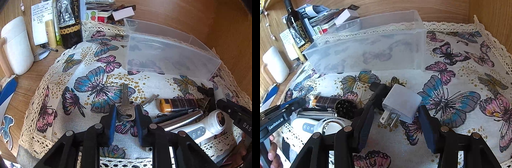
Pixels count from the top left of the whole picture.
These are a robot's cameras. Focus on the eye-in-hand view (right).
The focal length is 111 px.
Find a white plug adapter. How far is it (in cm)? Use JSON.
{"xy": [402, 103], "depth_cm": 11.4}
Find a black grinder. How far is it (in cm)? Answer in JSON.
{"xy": [343, 108], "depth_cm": 12.8}
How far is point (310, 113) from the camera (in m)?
0.14
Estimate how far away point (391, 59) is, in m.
0.18
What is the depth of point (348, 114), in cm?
12.8
